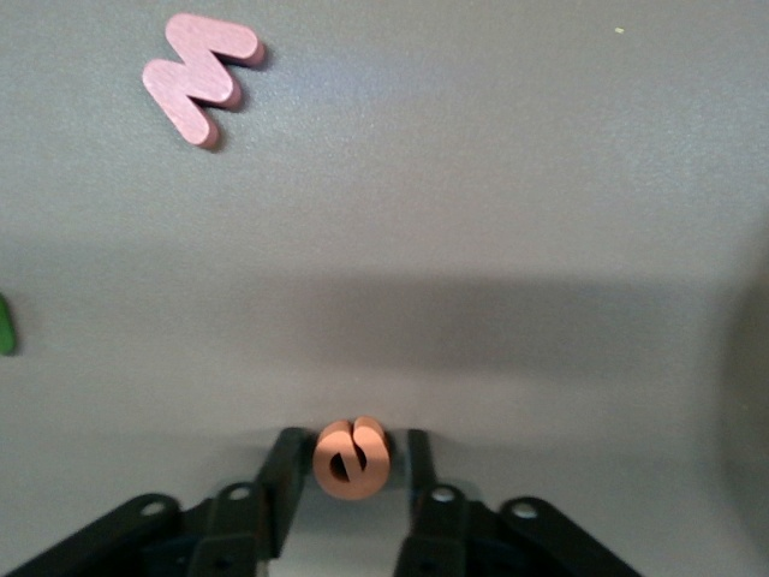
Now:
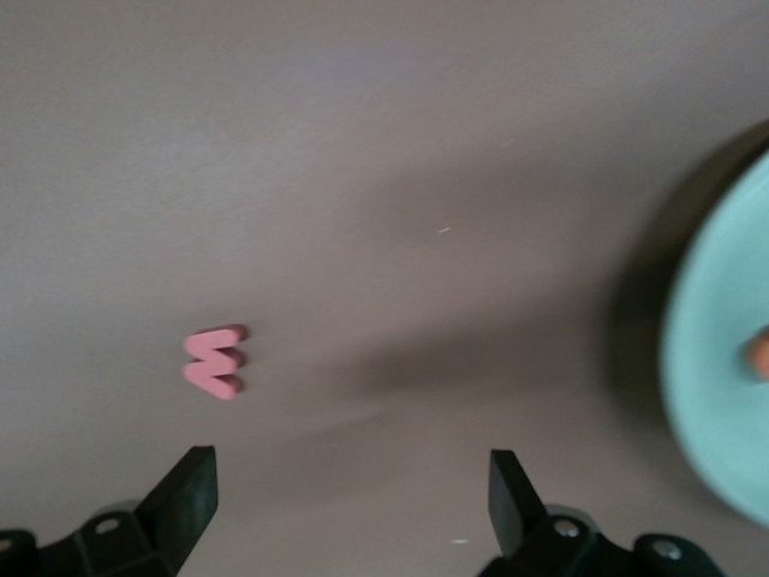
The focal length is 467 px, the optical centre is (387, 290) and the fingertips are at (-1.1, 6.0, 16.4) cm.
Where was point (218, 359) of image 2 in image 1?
[211, 72]
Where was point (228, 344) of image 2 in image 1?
[239, 53]
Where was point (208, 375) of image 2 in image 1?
[183, 92]
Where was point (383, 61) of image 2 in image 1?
out of view
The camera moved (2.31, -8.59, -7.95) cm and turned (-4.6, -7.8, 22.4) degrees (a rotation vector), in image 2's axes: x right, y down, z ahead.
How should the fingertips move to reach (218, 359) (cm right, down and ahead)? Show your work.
In image 1: (211, 72)
Lens distortion: small
With the camera's turn undone = (211, 72) rotated by (4.6, 7.8, -22.4) degrees = (200, 110)
Shift in y = 110 − 359 = -249 px
Pixels from centre = 110 − 290 = -180 px
Depth = (focal length × move down − pixels from centre × move ahead) ÷ shift = (467 × (-8.59) − (-180) × (-7.95)) ÷ (-249) = (-4011.53 − 1431) ÷ (-249) = -5442.53 ÷ (-249) = 21.9 cm
Right of the camera = (x − centre x) × depth ÷ focal length = (218 − 387) × 21.9 ÷ 467 = -7.9 cm
Down from the camera = (y − centre y) × depth ÷ focal length = (359 − 290) × 21.9 ÷ 467 = 3.2 cm
From the fingertips = (right, down, depth) − fingertips = (-7.9, 3.2, 21.9) − (-1.1, 6.0, 16.4) = (-6.8, -2.8, 5.5) cm
Between the fingers? no
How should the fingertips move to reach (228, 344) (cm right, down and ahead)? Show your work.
In image 1: (239, 53)
Lens distortion: small
With the camera's turn undone = (239, 53) rotated by (4.6, 7.8, -22.4) degrees = (216, 80)
Shift in y = 80 − 344 = -264 px
Pixels from centre = 80 − 290 = -210 px
Depth = (focal length × move down − pixels from centre × move ahead) ÷ shift = (467 × (-8.59) − (-210) × (-7.95)) ÷ (-264) = (-4011.53 − 1669.5) ÷ (-264) = -5681.03 ÷ (-264) = 21.5 cm
Right of the camera = (x − centre x) × depth ÷ focal length = (228 − 387) × 21.5 ÷ 467 = -7.3 cm
Down from the camera = (y − centre y) × depth ÷ focal length = (344 − 290) × 21.5 ÷ 467 = 2.5 cm
From the fingertips = (right, down, depth) − fingertips = (-7.3, 2.5, 21.5) − (-1.1, 6.0, 16.4) = (-6.2, -3.5, 5.1) cm
Between the fingers? no
